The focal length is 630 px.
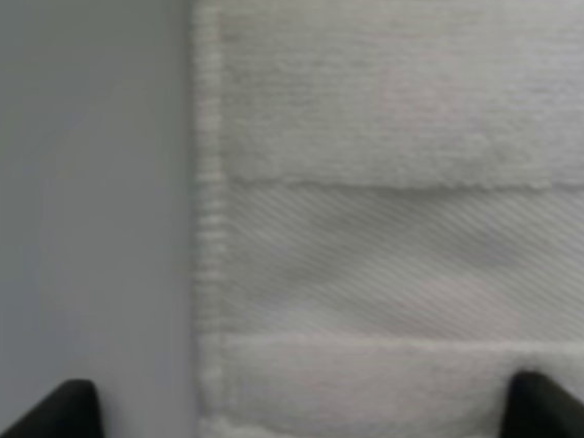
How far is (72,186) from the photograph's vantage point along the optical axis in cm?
10.5

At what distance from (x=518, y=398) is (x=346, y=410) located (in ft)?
0.09

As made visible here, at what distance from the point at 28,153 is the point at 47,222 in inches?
0.47

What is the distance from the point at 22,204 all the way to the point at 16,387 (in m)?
0.04

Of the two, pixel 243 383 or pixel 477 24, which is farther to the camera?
pixel 243 383

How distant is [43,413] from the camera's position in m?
0.10

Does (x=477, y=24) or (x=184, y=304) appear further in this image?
(x=184, y=304)

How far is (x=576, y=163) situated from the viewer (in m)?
0.10

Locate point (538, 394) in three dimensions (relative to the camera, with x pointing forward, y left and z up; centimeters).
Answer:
(10.2, -3.9, -2.8)

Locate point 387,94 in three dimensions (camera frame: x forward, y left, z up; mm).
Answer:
(93, -14, 18)

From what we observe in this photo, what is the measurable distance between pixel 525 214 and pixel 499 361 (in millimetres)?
26

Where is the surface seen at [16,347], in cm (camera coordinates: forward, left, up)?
(11.6, 5.1, -2.4)

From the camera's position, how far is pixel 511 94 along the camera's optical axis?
0.09 metres

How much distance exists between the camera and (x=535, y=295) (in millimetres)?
103

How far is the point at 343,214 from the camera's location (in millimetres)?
100

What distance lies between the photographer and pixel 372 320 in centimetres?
10.6

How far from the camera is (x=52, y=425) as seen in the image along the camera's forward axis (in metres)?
0.10

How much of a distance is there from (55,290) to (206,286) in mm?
28

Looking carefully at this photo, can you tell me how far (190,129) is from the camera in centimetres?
9.9

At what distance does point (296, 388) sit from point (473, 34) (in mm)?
64
